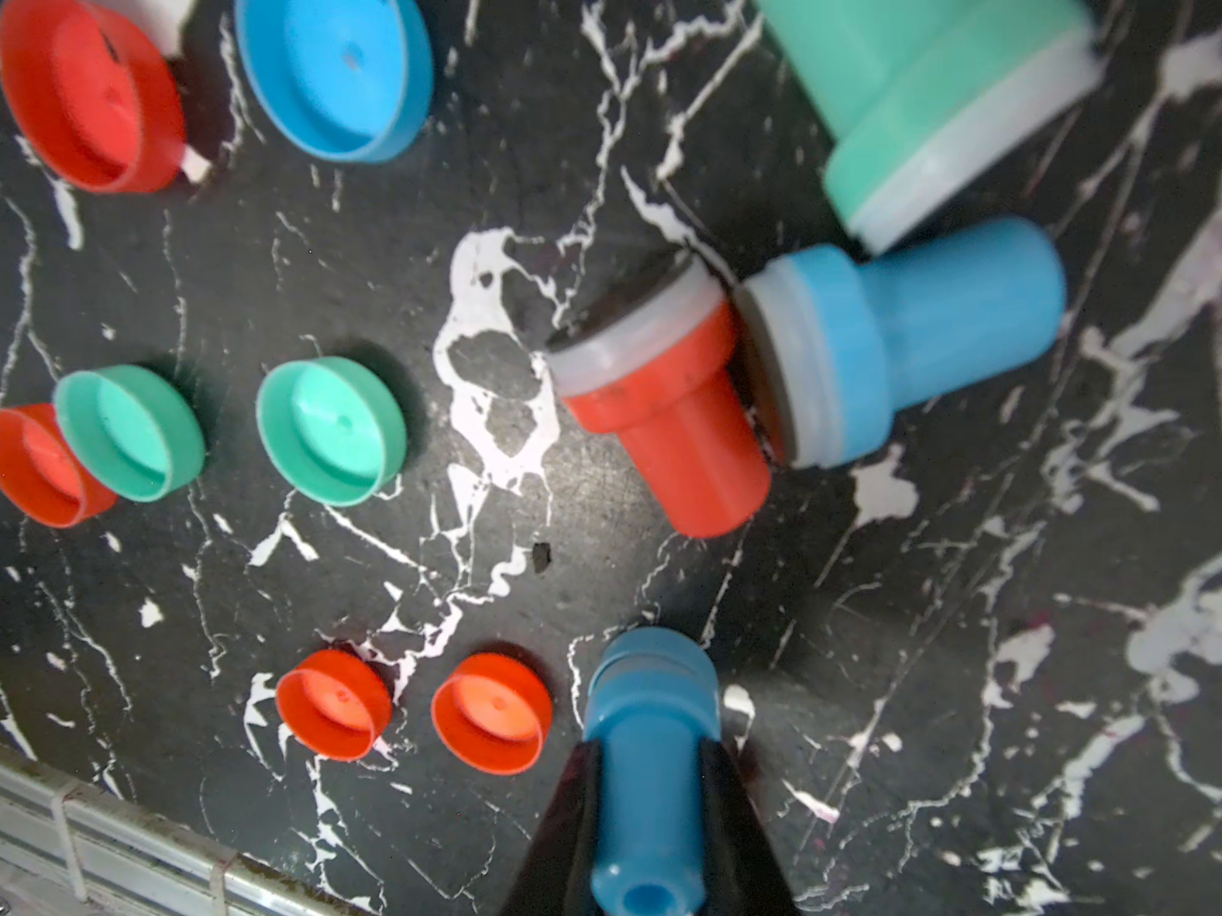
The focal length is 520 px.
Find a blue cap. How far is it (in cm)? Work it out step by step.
Pixel: (335, 77)
Endpoints: (249, 81), (434, 81)
Size in pixels = 434 - 249 = 185 px
Physical size ≈ 2.7 cm
Depth = focal length × physical size / size in pixels = 520 × 2.7 / 185 = 7.6 cm
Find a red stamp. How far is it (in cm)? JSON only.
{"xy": [662, 418], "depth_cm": 6.8}
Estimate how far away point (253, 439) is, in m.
0.110
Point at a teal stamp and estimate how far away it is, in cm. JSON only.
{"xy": [943, 105], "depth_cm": 4.9}
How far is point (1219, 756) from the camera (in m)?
0.093
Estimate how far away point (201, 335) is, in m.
0.104
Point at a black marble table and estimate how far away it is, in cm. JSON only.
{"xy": [981, 643], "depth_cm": 9.5}
